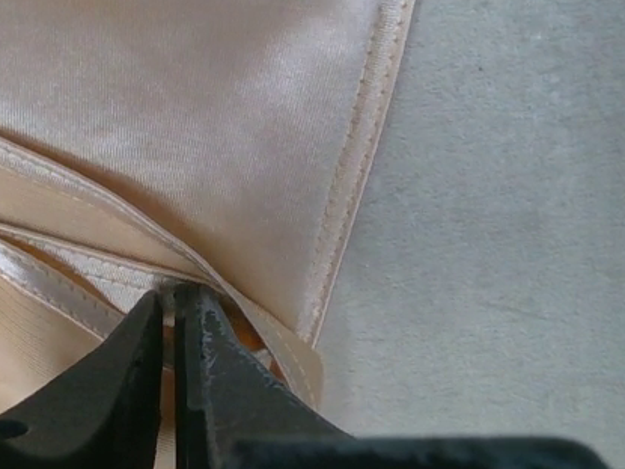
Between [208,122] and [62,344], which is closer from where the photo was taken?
[208,122]

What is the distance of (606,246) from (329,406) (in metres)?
0.074

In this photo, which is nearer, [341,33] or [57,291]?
[341,33]

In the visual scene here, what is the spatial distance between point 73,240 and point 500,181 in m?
0.093

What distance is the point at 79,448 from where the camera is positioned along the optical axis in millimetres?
61

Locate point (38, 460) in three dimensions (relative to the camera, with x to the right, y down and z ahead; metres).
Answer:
(-0.018, 0.015, 0.041)

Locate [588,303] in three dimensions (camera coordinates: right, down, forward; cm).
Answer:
(6.1, 1.5, 15.6)

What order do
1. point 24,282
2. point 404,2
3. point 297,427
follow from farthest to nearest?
point 24,282
point 404,2
point 297,427

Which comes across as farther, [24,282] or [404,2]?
[24,282]

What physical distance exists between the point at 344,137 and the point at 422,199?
0.022m

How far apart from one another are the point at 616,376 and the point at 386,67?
0.096 meters

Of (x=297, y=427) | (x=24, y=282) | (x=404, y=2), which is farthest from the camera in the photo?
(x=24, y=282)

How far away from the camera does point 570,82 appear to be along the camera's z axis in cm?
13.1

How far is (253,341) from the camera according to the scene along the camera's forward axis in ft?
0.496

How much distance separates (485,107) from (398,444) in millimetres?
106

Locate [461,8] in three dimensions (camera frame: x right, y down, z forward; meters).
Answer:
(0.027, -0.042, 0.122)

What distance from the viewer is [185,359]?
0.103m

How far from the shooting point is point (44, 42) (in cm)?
11.8

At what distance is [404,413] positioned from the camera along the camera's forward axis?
6.71 inches

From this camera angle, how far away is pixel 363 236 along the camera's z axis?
5.68 inches

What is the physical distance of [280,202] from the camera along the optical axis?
0.453 feet

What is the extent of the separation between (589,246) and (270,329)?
0.235 ft

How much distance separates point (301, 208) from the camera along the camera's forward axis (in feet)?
0.456
